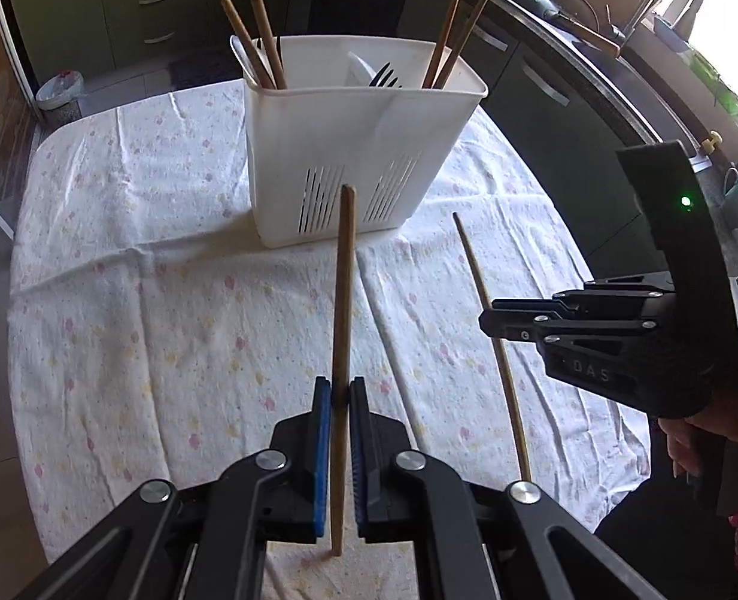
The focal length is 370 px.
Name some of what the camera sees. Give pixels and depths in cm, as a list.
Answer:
- white flowered cloth (161,326): 24.9 cm
- white utensil caddy (352,147): 21.0 cm
- wooden chopstick (342,326): 12.8 cm
- bin (59,99): 96.7 cm

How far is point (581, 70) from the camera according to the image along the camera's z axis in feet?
1.64

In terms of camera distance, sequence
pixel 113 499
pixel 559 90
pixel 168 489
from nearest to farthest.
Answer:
pixel 168 489
pixel 113 499
pixel 559 90

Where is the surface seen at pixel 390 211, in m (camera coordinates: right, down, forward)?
(0.018, -0.072, 0.297)

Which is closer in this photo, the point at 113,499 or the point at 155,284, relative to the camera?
the point at 113,499

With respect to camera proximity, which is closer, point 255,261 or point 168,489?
point 168,489

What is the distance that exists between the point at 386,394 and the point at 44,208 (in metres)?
0.38

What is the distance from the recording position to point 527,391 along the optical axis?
0.30 m

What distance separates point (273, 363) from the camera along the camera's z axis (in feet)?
0.86

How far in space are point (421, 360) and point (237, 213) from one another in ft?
0.65

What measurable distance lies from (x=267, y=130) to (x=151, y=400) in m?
0.20

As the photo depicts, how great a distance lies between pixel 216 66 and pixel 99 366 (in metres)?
1.77

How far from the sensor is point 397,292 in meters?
0.31

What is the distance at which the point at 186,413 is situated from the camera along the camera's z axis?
23.0 cm

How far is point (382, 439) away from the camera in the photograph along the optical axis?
0.09m

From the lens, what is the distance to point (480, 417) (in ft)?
0.93

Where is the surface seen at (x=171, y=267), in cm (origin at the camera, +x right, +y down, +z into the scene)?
(-15.9, -2.7, 26.7)

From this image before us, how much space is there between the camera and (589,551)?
0.153 ft
